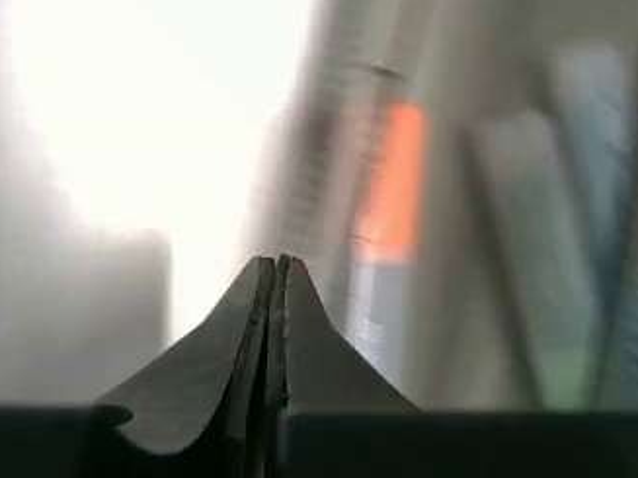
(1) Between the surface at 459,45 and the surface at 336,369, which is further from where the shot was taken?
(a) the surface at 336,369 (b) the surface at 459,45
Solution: (b) the surface at 459,45
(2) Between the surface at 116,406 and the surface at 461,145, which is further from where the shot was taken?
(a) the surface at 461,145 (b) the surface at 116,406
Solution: (a) the surface at 461,145
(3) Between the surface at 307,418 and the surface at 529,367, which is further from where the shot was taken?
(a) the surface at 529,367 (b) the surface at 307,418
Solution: (a) the surface at 529,367
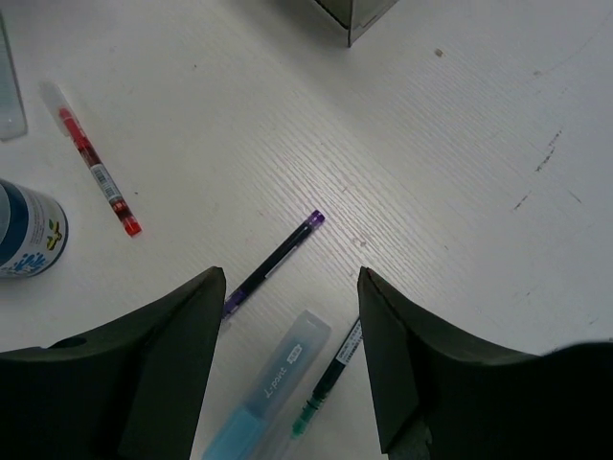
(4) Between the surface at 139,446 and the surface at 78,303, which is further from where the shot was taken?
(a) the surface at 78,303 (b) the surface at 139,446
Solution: (a) the surface at 78,303
